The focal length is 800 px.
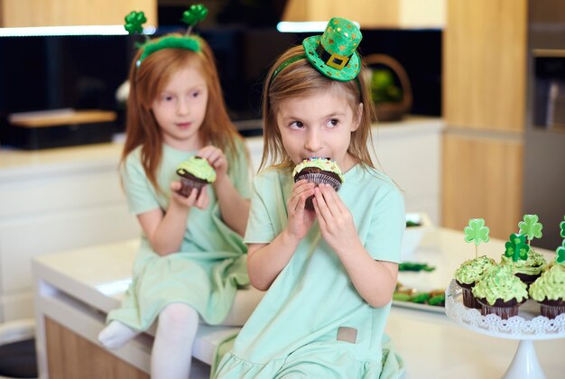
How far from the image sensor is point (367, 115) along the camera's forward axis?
1432 mm

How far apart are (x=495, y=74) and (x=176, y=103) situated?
2067 millimetres

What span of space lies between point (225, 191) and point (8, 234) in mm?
1302

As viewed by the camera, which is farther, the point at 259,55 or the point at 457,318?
the point at 259,55

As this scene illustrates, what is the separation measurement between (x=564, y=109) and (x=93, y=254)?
200 cm

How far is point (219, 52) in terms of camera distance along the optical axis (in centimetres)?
374

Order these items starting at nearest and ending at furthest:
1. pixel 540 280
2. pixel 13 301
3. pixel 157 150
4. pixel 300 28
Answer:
pixel 540 280 → pixel 157 150 → pixel 13 301 → pixel 300 28

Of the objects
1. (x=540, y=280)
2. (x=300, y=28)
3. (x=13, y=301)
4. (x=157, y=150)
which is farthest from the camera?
(x=300, y=28)

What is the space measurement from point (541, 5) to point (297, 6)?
40.9 inches

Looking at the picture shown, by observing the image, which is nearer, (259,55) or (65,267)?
(65,267)

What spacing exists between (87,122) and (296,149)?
1.99 meters

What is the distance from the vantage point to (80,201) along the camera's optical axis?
297cm

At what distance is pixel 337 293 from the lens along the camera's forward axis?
55.1 inches

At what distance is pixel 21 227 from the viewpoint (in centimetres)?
285

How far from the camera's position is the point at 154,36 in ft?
11.6

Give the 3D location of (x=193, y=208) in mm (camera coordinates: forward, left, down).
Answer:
(1874, 208, 45)

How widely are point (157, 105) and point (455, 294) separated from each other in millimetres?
841

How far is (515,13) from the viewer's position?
11.0ft

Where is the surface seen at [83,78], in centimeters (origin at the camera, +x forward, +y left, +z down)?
(347, 86, -48)

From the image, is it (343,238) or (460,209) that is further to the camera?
(460,209)

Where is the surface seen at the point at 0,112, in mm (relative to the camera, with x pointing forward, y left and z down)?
(3264, 1147, -314)

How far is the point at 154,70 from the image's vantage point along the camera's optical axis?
1.82 meters

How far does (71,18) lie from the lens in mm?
2939
